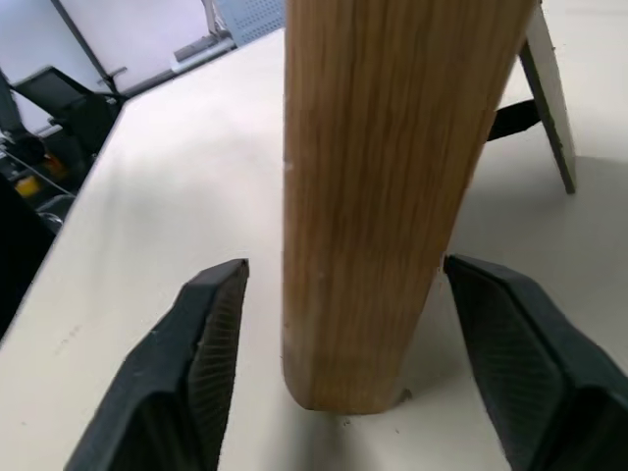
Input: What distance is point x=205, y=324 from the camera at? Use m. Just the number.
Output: 0.068
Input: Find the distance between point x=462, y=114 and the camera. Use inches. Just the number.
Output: 2.6
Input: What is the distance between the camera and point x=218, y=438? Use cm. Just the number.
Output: 7.1
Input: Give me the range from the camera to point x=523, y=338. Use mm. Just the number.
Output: 67
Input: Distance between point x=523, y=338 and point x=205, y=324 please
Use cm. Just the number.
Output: 5.6
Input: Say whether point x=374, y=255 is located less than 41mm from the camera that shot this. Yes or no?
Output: no
